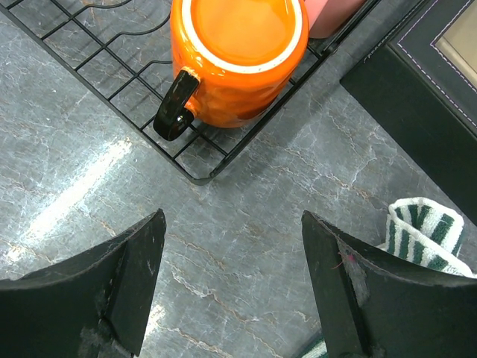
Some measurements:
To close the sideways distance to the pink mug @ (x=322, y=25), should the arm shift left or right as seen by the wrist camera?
right
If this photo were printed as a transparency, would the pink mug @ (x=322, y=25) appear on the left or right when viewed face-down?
left
